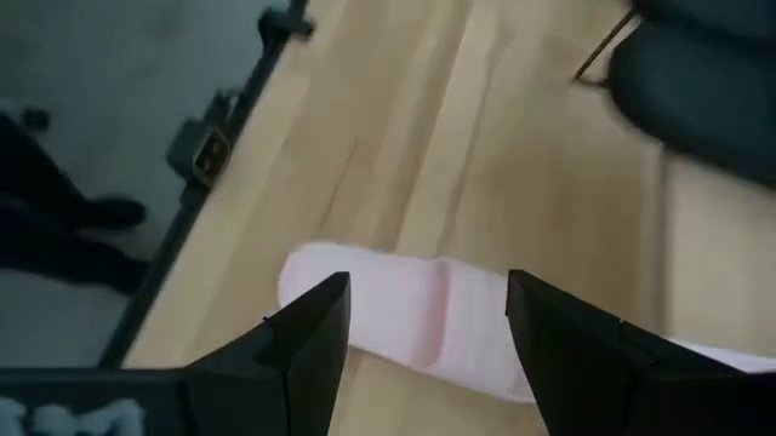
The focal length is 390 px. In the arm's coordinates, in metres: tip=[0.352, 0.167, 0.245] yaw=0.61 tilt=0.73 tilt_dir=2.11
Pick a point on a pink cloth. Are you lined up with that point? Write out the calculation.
Pink cloth: at (400, 308)
Where the gripper would land if lowered vertically: (385, 341)
Gap right in the picture ~ 0.011 m
Gap up in the picture ~ 0.026 m
Picture right, in the arm's axes = (cos(yaw), sin(yaw)) = (cos(0.61), sin(0.61)) = (0.820, 0.573)
Picture up, in the arm's axes = (-sin(yaw), cos(yaw)) = (-0.573, 0.820)
Move = gap right * picture right + gap up * picture up = 0.011 * (0.820, 0.573) + 0.026 * (-0.573, 0.820) = (-0.006, 0.028) m
New position = tip + move = (0.352, 0.167) + (-0.006, 0.028) = (0.346, 0.195) m
Distance to move = sqrt((-0.006)**2 + 0.028**2) = 0.029 m
Lined up (within 0.02 m)? 0.029 >= 0.02, so no
